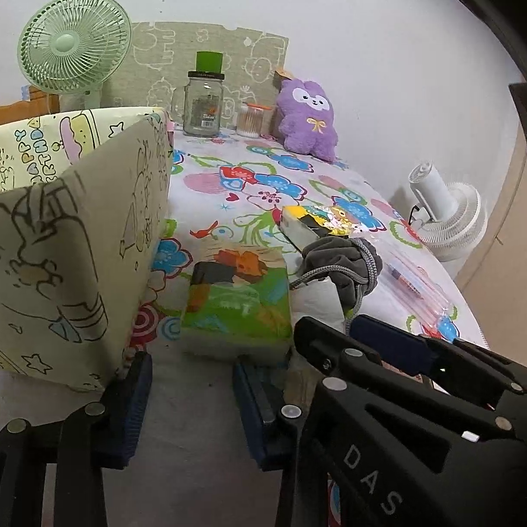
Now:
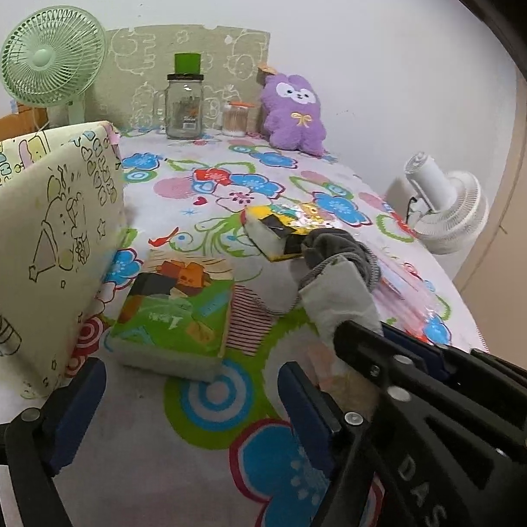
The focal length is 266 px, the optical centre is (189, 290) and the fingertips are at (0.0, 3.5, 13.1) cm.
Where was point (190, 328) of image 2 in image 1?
[262, 315]
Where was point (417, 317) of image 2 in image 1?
[433, 315]
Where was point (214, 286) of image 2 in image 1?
[271, 274]
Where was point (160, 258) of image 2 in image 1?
[215, 248]
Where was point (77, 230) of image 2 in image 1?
[147, 210]
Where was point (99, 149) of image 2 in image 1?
[162, 133]
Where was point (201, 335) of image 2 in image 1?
[274, 322]
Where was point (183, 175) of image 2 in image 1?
[210, 171]
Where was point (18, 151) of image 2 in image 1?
[59, 129]
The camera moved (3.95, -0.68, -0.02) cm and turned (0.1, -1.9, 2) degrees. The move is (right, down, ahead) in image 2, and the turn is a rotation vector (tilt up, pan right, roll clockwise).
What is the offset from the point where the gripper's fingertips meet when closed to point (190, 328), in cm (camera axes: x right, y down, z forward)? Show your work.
In image 1: (262, 315)
Lens distortion: small
Without the rotation = (262, 315) rotated by (-0.1, 1.9, -2) degrees = (272, 313)
Disparity in x = 272 - 190 = 82 px
Pixels from centre = 272 - 189 = 83 px
Depth = (focal length × move right - pixels from centre × move ahead) / disparity = (266 × 3.95 - 83 × (-0.02)) / 82 = (1050.7 - (-1.66)) / 82 = 1052.36 / 82 = 12.8 cm
Right of the camera = (x - centre x) × depth / focal length = (190 - 189) × 12.8 / 266 = 0.0 cm
Down from the camera = (y - centre y) × depth / focal length = (328 - 290) × 12.8 / 266 = 1.8 cm
Offset = (right, down, depth) - fingertips = (0.0, 1.8, 12.8) - (0.0, 3.5, 13.1) = (0.0, -1.7, -0.3) cm
Between the fingers? maybe
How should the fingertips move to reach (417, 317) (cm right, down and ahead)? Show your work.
In image 1: (433, 315)
Lens distortion: too large to triangulate
Depth ≈ 14.7 cm
Right of the camera ≈ 17.3 cm
Down from the camera ≈ 2.0 cm
Offset = (right, down, depth) - fingertips = (17.3, 2.0, 14.7) - (0.0, 3.5, 13.1) = (17.3, -1.5, 1.6) cm
Between the fingers? no
